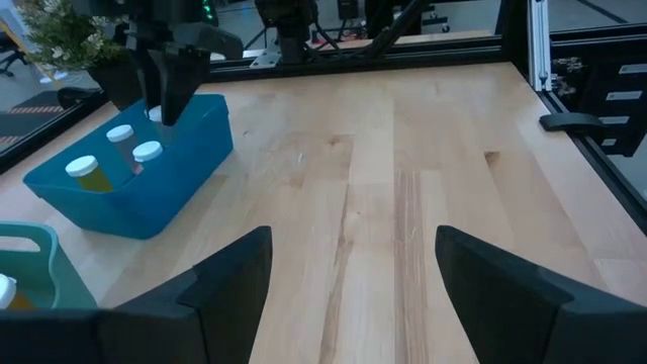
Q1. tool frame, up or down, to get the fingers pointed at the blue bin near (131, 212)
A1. Down

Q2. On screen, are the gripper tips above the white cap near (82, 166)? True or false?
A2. False

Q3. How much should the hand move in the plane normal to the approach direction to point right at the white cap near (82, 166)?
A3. Left: 24.4 cm, then down: 3.3 cm

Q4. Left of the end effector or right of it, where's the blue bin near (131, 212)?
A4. Left

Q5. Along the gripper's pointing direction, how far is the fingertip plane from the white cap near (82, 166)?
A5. 20.0 cm

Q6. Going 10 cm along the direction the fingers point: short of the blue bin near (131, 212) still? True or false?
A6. True

